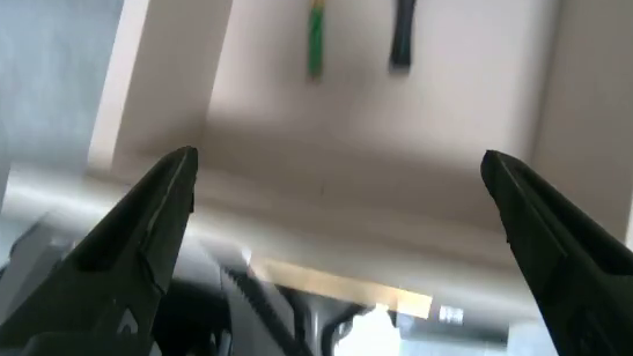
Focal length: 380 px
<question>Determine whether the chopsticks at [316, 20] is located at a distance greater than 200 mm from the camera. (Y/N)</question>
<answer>Y</answer>
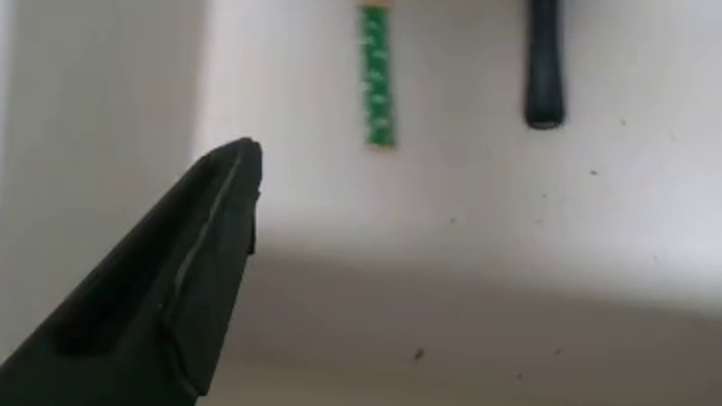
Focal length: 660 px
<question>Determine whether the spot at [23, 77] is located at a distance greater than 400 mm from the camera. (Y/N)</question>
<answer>N</answer>
